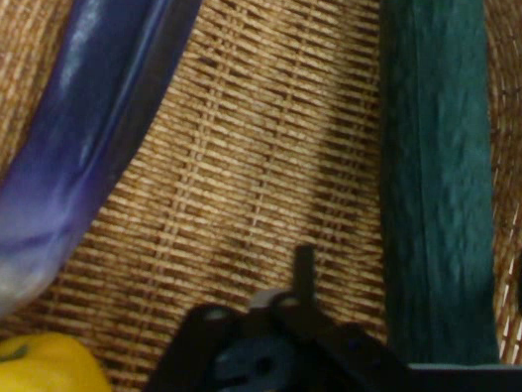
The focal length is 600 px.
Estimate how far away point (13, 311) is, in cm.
20.2
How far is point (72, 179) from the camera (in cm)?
20.2
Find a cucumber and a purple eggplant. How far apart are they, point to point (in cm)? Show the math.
Cucumber: pixel (435, 143), depth ≈ 19.7 cm
Purple eggplant: pixel (98, 94), depth ≈ 20.2 cm
Offset across the image ≈ 11.3 cm
Depth offset = 20.2 - 19.7 = 0.5 cm
Distance = sqrt(offset across the image^2 + depth offset^2) = sqrt(11.3^2 + 0.5^2) = 11.3 cm
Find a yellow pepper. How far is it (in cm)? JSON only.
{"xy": [46, 373], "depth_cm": 16.9}
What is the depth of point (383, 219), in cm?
20.8
